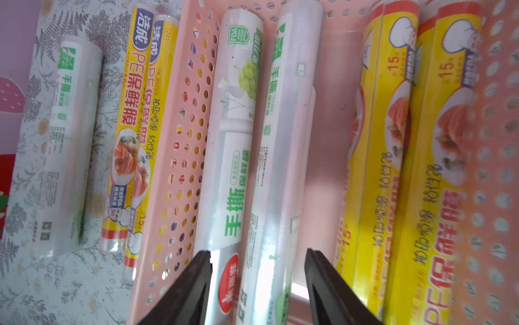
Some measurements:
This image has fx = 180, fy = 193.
Prompt: Tell me which is closer to the gripper: the outer white roll at (x=233, y=105) or the white plastic wrap roll at (x=56, y=235).
Response: It would be the outer white roll.

